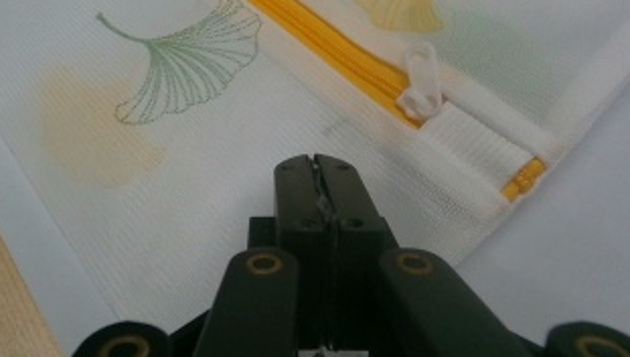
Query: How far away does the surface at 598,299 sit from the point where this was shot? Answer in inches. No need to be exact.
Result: 4 inches
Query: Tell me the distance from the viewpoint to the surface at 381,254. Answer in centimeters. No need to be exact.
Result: 7 centimeters
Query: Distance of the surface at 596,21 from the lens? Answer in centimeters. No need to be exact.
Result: 13 centimeters
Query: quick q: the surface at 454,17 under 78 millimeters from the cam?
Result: no
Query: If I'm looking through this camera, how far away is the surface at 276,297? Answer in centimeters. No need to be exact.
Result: 6 centimeters
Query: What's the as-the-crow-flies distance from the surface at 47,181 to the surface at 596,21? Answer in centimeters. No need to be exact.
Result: 17 centimeters
